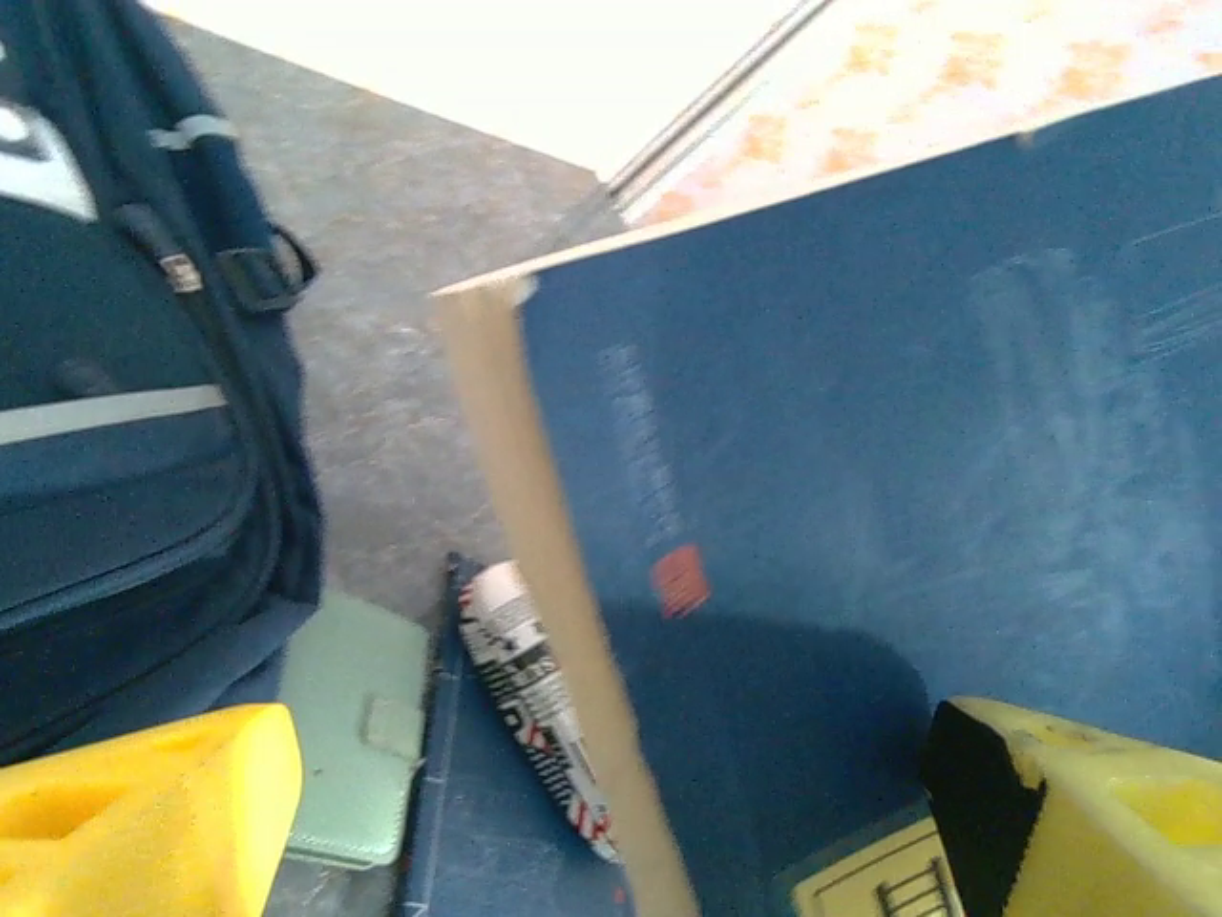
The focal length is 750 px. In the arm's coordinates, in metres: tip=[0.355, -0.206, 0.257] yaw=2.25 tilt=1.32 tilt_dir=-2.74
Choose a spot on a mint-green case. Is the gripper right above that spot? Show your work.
Mint-green case: pixel (363, 726)
Where the gripper would land: (611, 738)
Offset right in the picture ≈ 0.080 m (as if seen from straight overhead; perspective puts the point's pixel left of the landing spot)
Offset up in the picture ≈ 0.094 m
Picture right, in the arm's axes = (cos(yaw), sin(yaw)) = (cos(2.25), sin(2.25)) = (-0.628, 0.778)
Picture up, in the arm's axes = (-sin(yaw), cos(yaw)) = (-0.778, -0.628)
Move = offset right · picture right + offset up · picture up = 0.080 · (-0.628, 0.778) + 0.094 · (-0.778, -0.628) = (-0.123, 0.003) m
Goal = tip + move = (0.355, -0.206) + (-0.123, 0.003) = (0.232, -0.203) m
Length of the move = √((-0.123)² + 0.003²) = 0.123 m
Lined up (within 0.02 m)? 0.123 ≥ 0.02, so no
